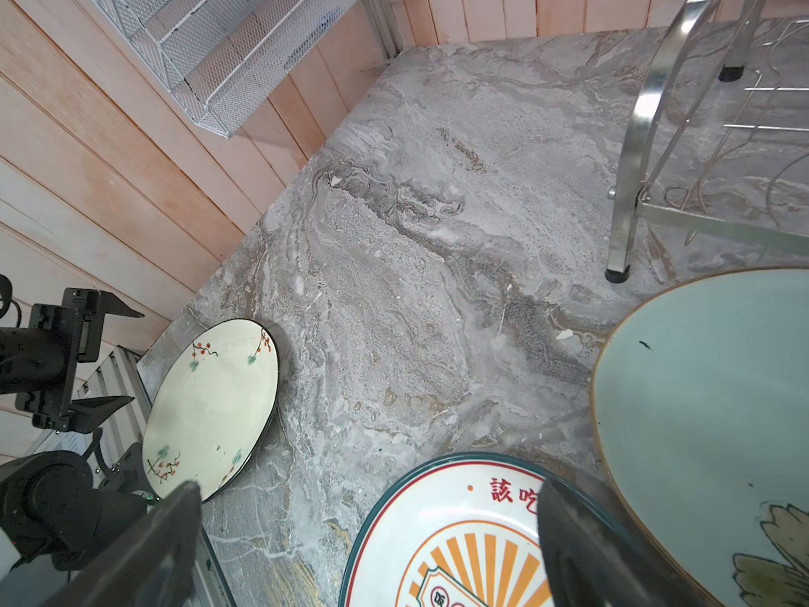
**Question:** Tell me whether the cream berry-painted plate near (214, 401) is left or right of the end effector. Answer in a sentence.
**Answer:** Horizontally, the cream berry-painted plate near (214, 401) is offset from the gripper to the left.

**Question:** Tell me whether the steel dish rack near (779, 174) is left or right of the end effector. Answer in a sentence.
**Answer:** Horizontally, the steel dish rack near (779, 174) is offset from the gripper to the right.

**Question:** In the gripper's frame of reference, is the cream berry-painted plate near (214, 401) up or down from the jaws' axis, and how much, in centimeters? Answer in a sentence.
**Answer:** The gripper's vertical error to the cream berry-painted plate near (214, 401), expressed in its own frame, is 20.1 centimeters down.

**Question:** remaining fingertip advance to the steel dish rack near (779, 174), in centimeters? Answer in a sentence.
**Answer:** Moving straight along its axis, the tool tip reaches the level of the steel dish rack near (779, 174) after 22.4 centimeters.

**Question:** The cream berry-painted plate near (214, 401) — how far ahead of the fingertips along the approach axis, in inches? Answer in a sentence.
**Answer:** Counting only the direction the gripper points, the cream berry-painted plate near (214, 401) is ahead of the jaw tips by 10.4 inches.

